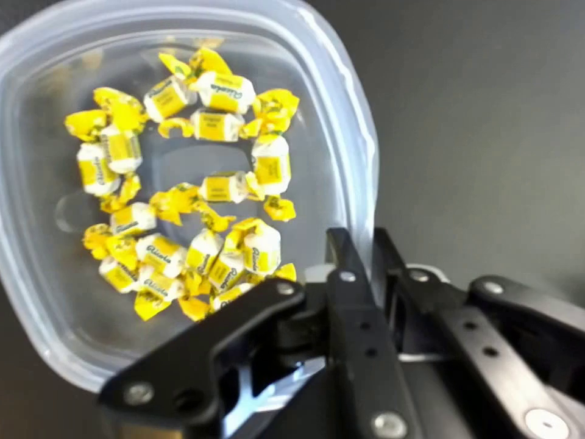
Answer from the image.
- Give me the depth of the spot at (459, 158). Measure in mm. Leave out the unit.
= 294
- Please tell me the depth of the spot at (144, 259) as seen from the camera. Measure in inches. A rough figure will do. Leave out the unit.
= 8
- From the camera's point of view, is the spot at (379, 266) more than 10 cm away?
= yep
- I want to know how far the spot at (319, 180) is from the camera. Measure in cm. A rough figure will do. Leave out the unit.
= 21
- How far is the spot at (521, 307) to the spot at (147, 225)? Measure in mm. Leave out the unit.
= 158
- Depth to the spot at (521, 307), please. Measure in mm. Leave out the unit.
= 114
